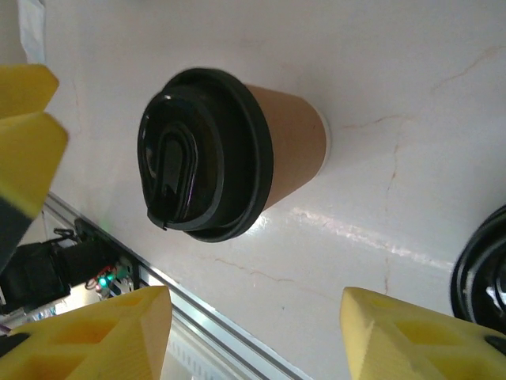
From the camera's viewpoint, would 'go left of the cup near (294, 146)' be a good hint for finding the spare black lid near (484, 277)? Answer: No.
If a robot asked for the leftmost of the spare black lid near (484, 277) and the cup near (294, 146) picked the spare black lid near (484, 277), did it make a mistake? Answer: Yes.
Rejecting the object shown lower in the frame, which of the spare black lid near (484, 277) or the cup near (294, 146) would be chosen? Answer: The cup.
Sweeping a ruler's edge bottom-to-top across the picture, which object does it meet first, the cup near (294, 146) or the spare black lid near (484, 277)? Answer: The spare black lid.
